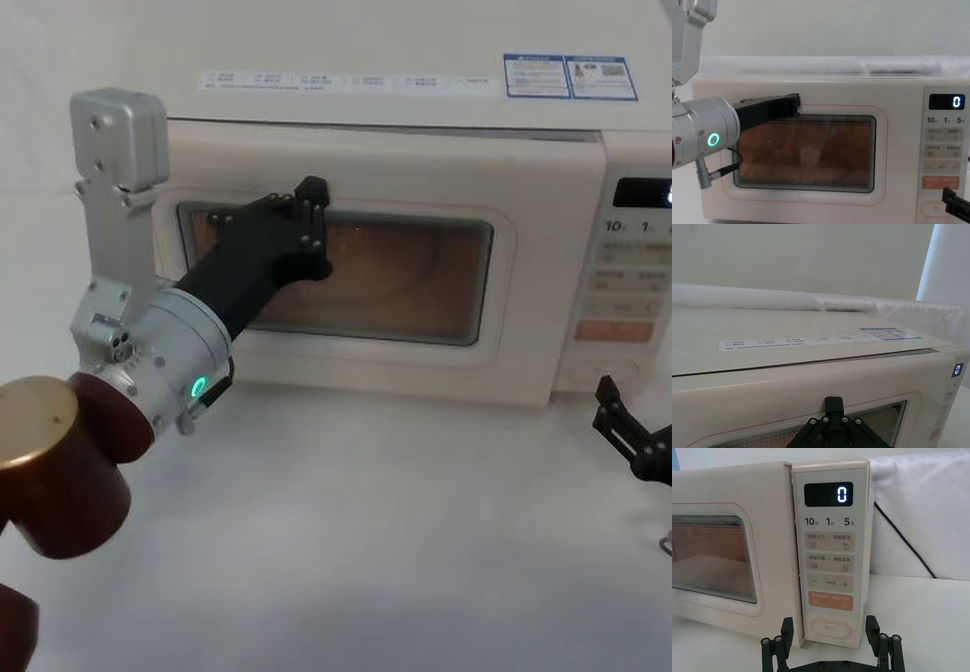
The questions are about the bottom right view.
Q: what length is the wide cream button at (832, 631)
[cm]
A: about 6 centimetres
